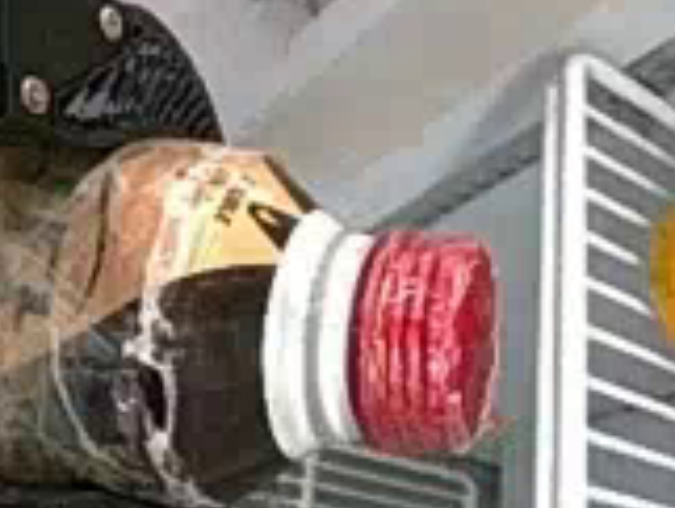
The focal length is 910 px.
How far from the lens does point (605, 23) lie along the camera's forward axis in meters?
0.319

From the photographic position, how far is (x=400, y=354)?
0.152m

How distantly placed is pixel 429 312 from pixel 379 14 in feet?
0.693

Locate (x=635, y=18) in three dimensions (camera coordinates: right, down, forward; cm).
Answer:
(10.5, -8.4, 31.4)

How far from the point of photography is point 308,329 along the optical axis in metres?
0.149

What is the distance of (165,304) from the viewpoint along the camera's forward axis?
140 millimetres

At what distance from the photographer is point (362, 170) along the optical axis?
1.397ft

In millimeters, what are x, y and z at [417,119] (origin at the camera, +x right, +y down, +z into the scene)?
(34, -56, 385)

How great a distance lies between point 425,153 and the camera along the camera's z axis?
1.333ft

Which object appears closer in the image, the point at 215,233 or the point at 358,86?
the point at 215,233

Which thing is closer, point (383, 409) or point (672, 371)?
point (383, 409)

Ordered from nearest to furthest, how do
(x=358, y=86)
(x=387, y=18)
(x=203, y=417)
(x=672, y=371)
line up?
1. (x=203, y=417)
2. (x=672, y=371)
3. (x=387, y=18)
4. (x=358, y=86)

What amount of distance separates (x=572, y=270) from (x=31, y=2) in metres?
0.178

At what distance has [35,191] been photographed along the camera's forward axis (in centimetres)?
15.5

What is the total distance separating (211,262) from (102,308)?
1.7 centimetres

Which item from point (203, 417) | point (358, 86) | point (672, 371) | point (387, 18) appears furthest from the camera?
point (358, 86)

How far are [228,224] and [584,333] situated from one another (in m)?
0.150

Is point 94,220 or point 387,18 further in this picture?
point 387,18

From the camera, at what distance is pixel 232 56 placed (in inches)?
51.37

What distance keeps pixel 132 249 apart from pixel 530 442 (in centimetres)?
67.5

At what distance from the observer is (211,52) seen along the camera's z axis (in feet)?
4.241

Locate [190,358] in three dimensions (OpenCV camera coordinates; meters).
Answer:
(-0.021, 0.016, 0.140)

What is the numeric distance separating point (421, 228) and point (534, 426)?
0.330 meters
